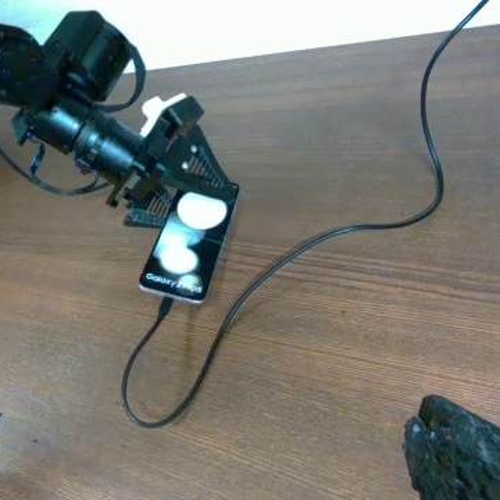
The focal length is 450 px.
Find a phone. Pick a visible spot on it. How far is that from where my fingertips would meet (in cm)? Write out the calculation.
Where the fingertips would meet: pixel (200, 414), depth: about 9.5 cm
Phone: pixel (182, 261), depth: about 48.3 cm
Forward = object depth - fingertip depth = 48.3 - 9.5 = 38.8 cm
Right of the fingertips: about -2.0 cm
Down from the fingertips: about -2.1 cm
Straight-line distance = sqrt(forward^2 + right^2 + down^2) = sqrt(38.8^2 + (-2.0)^2 + (-2.1)^2) = 38.9 cm
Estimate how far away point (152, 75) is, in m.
0.82
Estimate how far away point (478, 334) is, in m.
0.35
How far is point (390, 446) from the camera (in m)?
0.32
